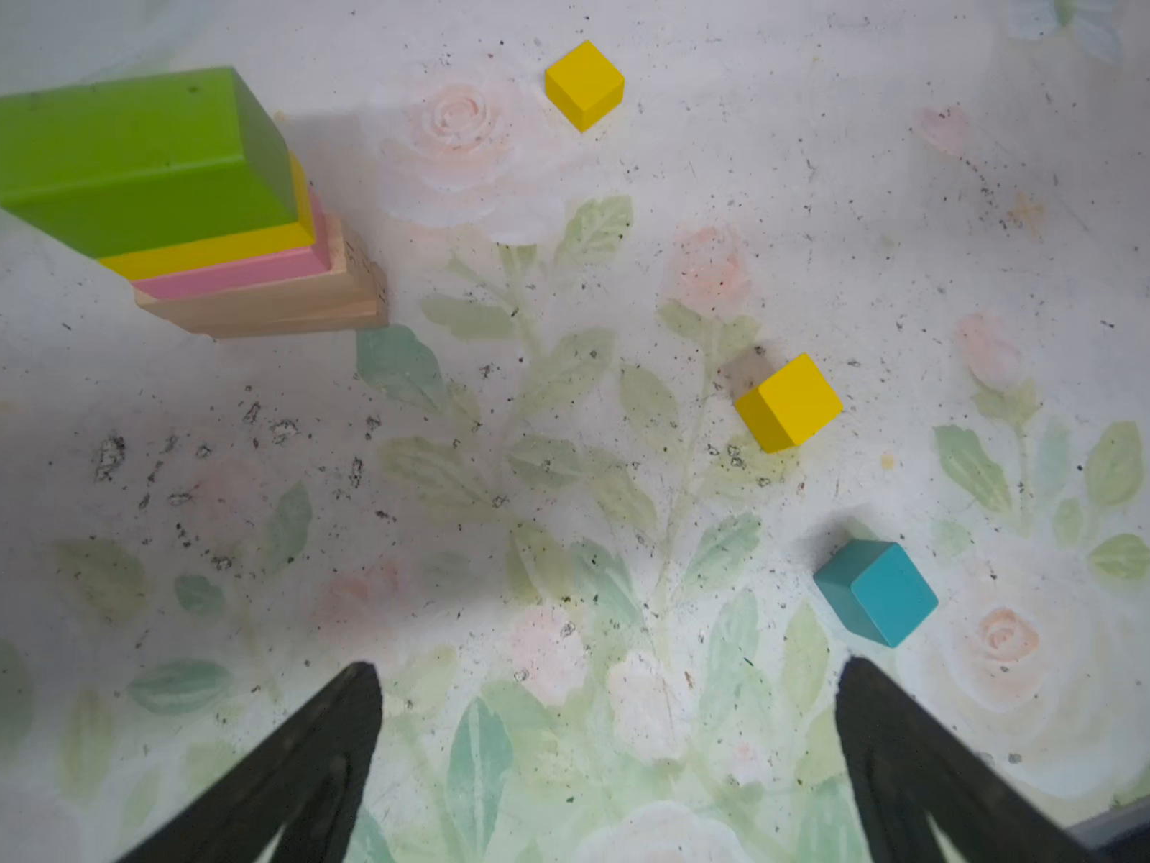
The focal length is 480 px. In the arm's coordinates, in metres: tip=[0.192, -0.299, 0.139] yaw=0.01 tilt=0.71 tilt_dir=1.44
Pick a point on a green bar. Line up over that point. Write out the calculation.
Green bar: pixel (134, 157)
Where the gripper would land: (572, 609)
Offset right in the image ~ -0.122 m
Offset up in the image ~ 0.119 m
Image right, in the arm's axes = (cos(yaw), sin(yaw)) = (cos(0.01), sin(0.01)) = (1.000, 0.010)
Image up, in the arm's axes = (-sin(yaw), cos(yaw)) = (-0.010, 1.000)
Move = offset right * image right + offset up * image up = -0.122 * (1.000, 0.010) + 0.119 * (-0.010, 1.000) = (-0.123, 0.118) m
New position = tip + move = (0.192, -0.299) + (-0.123, 0.118) = (0.069, -0.181) m
Length of the move = sqrt((-0.123)**2 + 0.118**2) = 0.170 m
Lined up already (within 0.02 m)? 0.170 >= 0.02, so no
